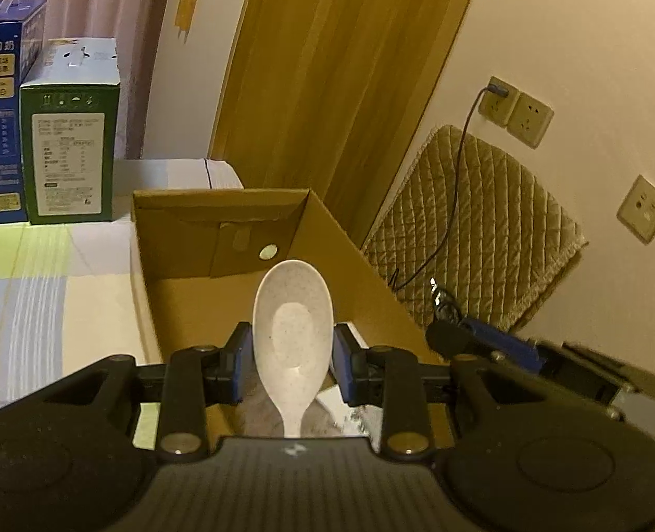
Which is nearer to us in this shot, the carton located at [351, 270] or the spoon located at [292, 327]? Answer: the spoon
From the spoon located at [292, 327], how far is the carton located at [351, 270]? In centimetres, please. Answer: roughly 24.6 cm
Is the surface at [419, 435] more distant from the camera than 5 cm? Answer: yes
